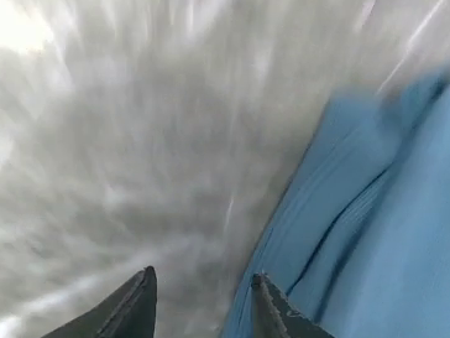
Compared with the jaws, is the teal fabric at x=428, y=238 on the left or the right? Right
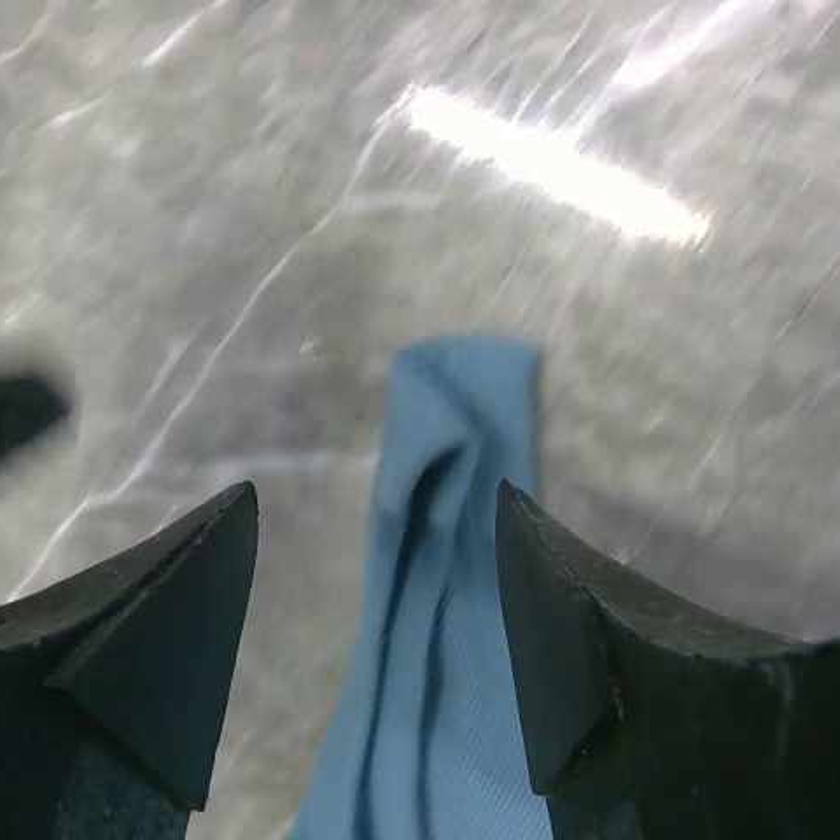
Compared with the jaws, is the teal fabric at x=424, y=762 on the left or the right? Right
